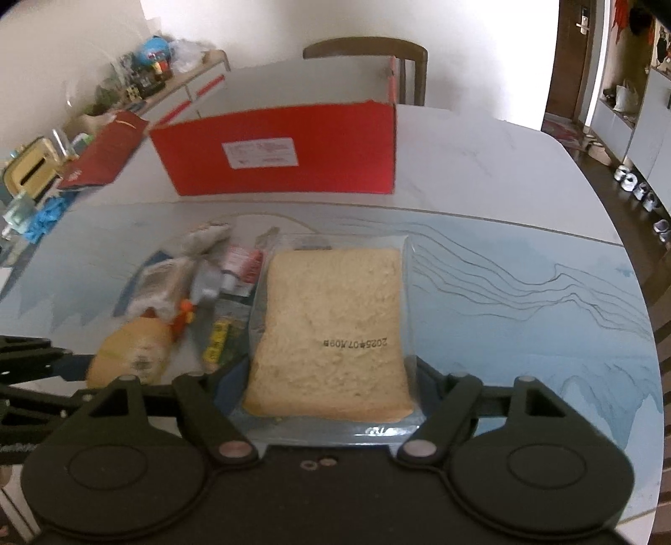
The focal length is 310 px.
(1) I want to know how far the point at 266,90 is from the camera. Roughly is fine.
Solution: That's 42 cm.
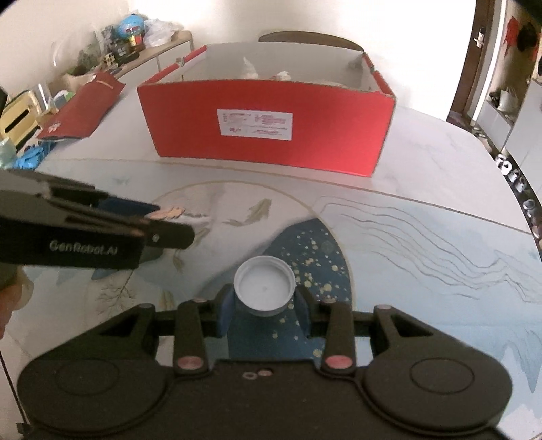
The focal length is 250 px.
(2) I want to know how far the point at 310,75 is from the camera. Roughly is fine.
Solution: That's 36 cm.
